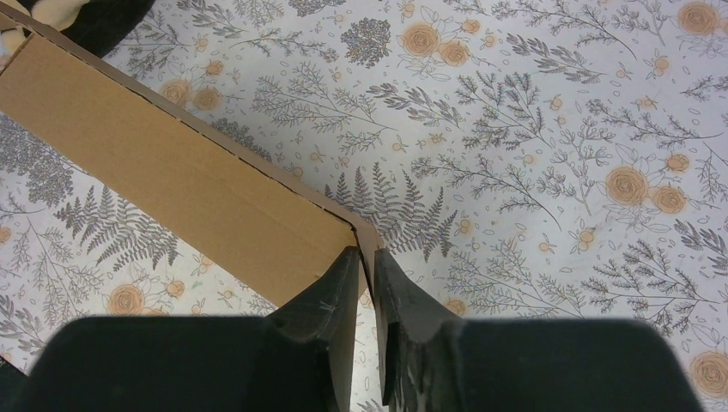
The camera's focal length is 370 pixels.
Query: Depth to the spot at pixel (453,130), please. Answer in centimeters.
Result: About 39.0 centimetres
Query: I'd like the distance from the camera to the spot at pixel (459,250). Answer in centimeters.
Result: About 36.8 centimetres
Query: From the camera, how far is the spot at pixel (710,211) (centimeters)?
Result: About 35.3 centimetres
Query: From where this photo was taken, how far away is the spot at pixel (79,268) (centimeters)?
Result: About 40.0 centimetres
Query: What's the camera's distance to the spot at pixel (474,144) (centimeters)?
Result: About 38.6 centimetres
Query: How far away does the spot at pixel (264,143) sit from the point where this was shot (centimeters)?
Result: About 40.7 centimetres
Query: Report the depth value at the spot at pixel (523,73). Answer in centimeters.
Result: About 39.5 centimetres
